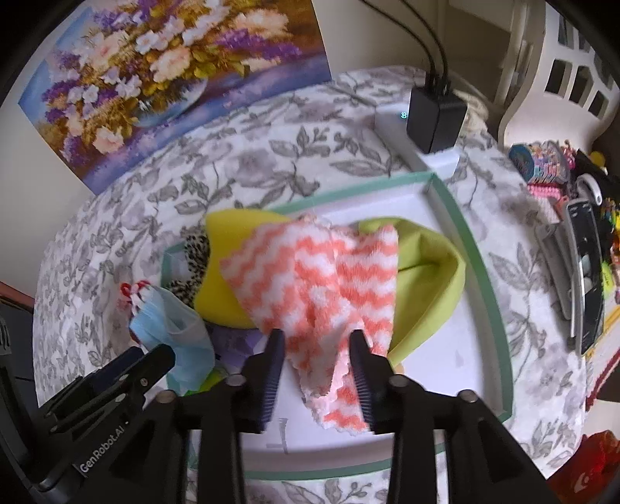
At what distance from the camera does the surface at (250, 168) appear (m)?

Approximately 0.273 meters

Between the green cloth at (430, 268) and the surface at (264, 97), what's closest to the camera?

The green cloth at (430, 268)

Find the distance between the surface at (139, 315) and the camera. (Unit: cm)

Approximately 15.4 centimeters

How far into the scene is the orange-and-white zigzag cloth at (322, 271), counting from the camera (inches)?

Approximately 5.8 inches

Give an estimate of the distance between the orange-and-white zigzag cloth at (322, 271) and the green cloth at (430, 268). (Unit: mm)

Approximately 81 millimeters

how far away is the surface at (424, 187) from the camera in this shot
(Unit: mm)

Approximately 210 millimeters

